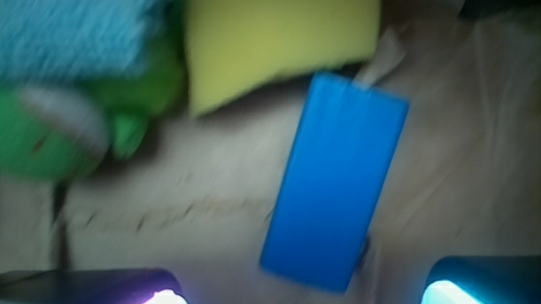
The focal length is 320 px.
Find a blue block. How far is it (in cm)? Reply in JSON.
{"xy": [335, 182], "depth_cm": 9.7}
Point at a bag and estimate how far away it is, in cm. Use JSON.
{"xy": [473, 162], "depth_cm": 11.7}
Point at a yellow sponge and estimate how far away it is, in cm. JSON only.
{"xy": [280, 21], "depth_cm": 8.6}
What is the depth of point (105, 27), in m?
0.062
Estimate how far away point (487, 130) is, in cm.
11.6
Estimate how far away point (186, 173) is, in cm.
11.2
